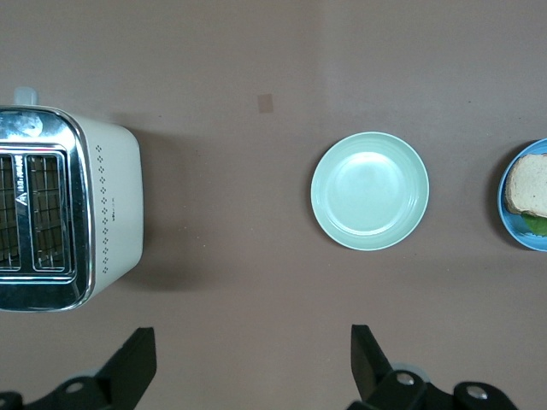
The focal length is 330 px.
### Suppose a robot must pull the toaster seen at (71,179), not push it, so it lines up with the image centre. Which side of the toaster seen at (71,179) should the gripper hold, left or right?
Right

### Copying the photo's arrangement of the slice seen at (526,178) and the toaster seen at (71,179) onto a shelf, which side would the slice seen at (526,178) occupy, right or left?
Right

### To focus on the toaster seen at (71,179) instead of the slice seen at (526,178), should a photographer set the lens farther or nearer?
Nearer

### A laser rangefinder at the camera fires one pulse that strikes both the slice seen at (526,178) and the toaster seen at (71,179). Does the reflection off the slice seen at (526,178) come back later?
Yes

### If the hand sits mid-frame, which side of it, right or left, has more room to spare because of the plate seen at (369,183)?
Left

